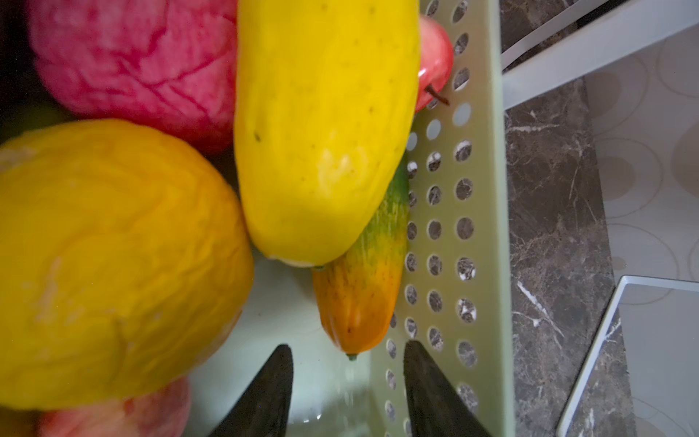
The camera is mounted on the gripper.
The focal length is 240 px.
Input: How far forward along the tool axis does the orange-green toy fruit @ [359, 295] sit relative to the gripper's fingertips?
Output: 0.016 m.
